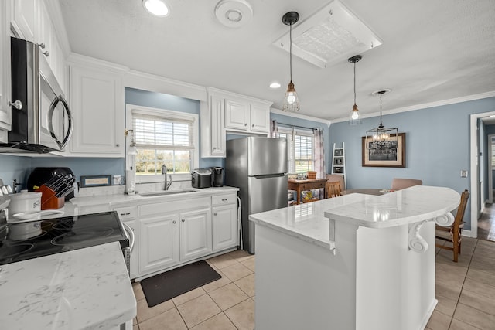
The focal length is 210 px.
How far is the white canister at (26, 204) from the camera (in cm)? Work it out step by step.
Edge pixels: (7, 206), (40, 199)
True size ~ 22.3 cm
Apparent size = sqrt((40 - 7)**2 + (206 - 199)**2) = 34 px
Distance from the camera = focal length * true size / apparent size = 210 * 22.3 / 34 = 137.7 cm
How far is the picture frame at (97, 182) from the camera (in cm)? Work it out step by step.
Edge pixels: (80, 181), (111, 180)
True size ~ 36.9 cm
Apparent size = sqrt((111 - 80)**2 + (181 - 180)**2) = 31 px
Distance from the camera = focal length * true size / apparent size = 210 * 36.9 / 31 = 250.0 cm
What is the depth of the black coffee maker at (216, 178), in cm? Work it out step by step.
Edge pixels: (216, 166), (216, 187)
True size ~ 31.4 cm
Apparent size = 187 - 166 = 21 px
Distance from the camera = focal length * true size / apparent size = 210 * 31.4 / 21 = 314.0 cm
